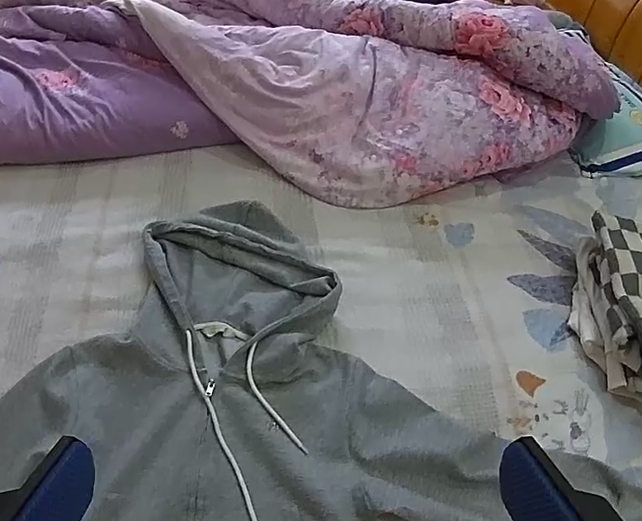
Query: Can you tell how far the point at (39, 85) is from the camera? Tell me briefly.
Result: The point at (39, 85) sits 926 millimetres from the camera.
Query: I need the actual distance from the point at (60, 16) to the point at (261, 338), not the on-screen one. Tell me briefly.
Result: Taking depth into account, the point at (60, 16) and the point at (261, 338) are 1003 millimetres apart.
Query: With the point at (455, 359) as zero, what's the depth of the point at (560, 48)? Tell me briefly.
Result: The depth of the point at (560, 48) exceeds that of the point at (455, 359) by 180 millimetres.
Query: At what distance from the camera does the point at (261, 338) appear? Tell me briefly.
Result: Relative to the camera, the point at (261, 338) sits at a depth of 684 millimetres.
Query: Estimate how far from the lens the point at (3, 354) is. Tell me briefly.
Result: Measured from the camera, the point at (3, 354) is 636 millimetres away.
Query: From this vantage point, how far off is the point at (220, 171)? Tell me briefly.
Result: The depth of the point at (220, 171) is 941 millimetres.
